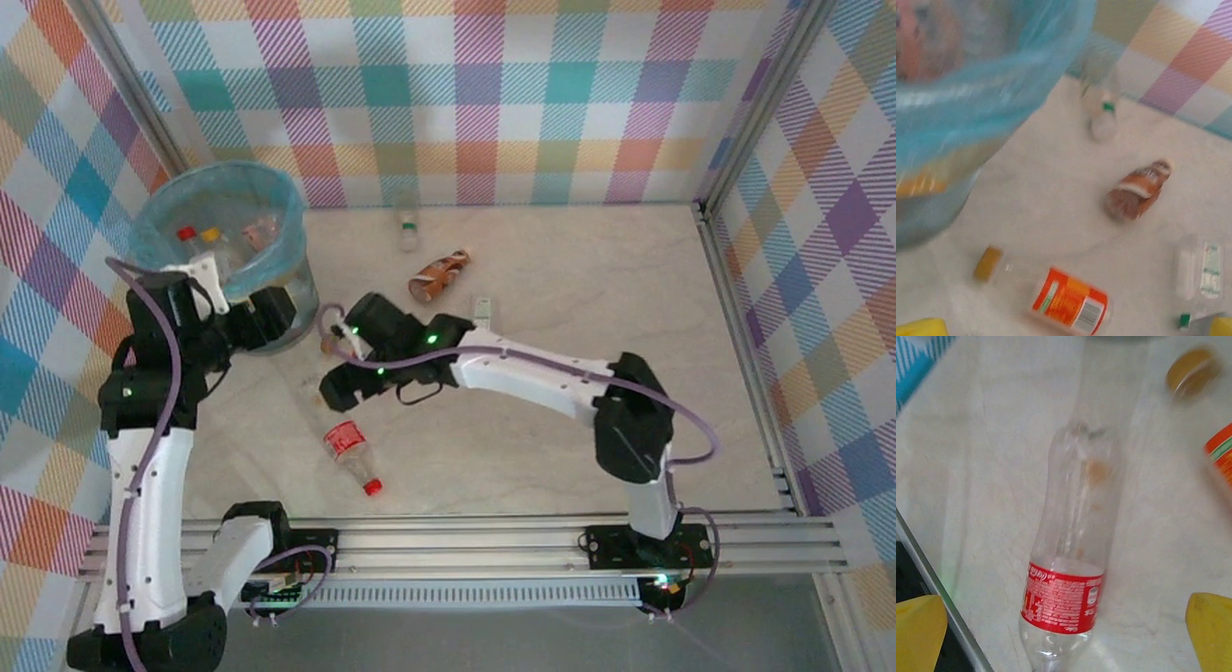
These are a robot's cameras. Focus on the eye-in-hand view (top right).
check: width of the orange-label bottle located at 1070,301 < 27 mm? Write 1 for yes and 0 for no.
0
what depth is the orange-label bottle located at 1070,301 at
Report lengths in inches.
approx. 14.4 in
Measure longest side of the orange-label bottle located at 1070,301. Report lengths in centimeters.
approx. 7.7 cm
